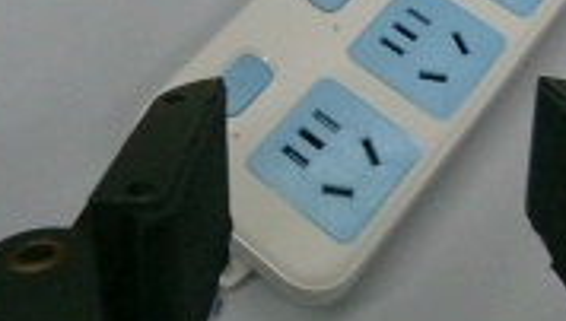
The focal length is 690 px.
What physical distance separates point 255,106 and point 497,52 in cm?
6.9

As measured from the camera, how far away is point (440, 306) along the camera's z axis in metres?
0.196

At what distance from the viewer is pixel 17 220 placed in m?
0.208

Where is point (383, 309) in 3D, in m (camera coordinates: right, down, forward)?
(0.028, 0.041, 0.197)

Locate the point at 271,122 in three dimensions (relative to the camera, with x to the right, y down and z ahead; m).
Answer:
(-0.003, -0.010, 0.184)

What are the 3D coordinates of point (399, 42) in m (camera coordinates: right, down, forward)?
(0.033, -0.033, 0.191)

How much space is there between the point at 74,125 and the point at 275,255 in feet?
0.279

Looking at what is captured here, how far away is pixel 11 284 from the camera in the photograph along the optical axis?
0.068 meters

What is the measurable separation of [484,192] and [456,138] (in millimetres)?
33

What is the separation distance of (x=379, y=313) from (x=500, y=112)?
0.242ft

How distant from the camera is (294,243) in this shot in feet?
0.568

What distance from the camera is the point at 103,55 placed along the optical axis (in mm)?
227

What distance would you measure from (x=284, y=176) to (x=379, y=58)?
0.141ft

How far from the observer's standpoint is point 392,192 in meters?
0.177

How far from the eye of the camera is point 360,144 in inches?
7.12

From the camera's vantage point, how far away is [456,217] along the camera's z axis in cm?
20.5

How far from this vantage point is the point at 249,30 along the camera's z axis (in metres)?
0.194

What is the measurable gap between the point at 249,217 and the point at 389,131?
0.140 ft
